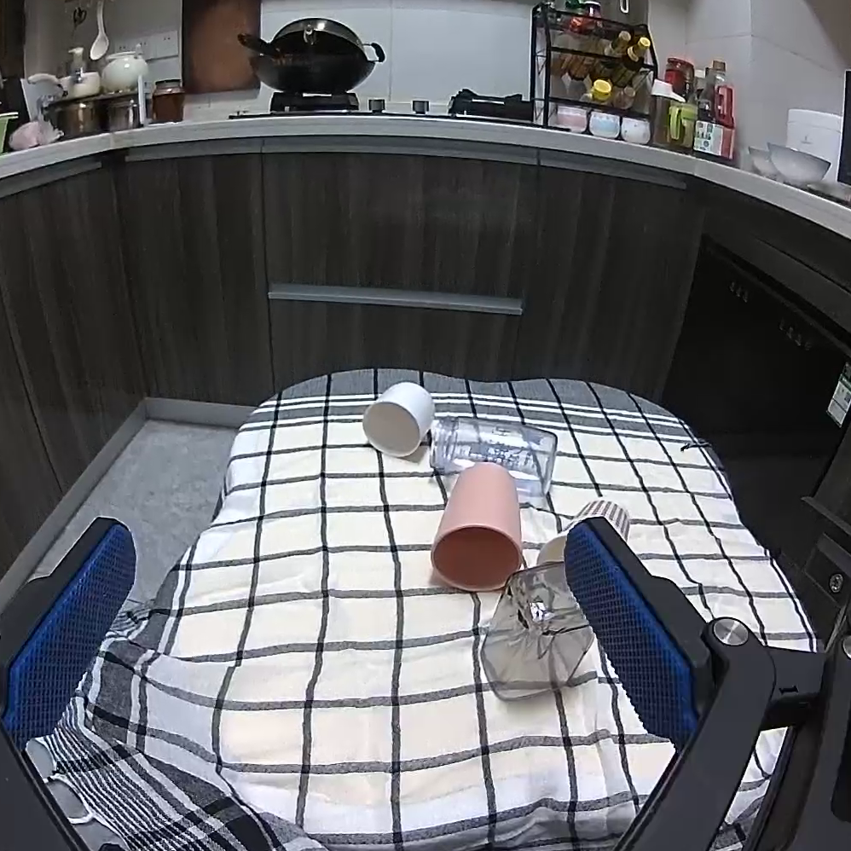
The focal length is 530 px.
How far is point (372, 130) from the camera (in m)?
1.010
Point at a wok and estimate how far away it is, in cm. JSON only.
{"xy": [315, 54], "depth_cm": 109.6}
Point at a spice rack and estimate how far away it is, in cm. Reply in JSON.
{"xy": [570, 46], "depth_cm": 117.5}
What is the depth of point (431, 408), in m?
0.591
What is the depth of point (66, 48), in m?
1.382
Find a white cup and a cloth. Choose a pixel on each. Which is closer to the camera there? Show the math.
White cup: at (400, 415), depth ≈ 56.0 cm
Cloth: at (296, 724), depth ≈ 30.1 cm
Depths: 30.1 < 56.0
Closer to the camera: cloth
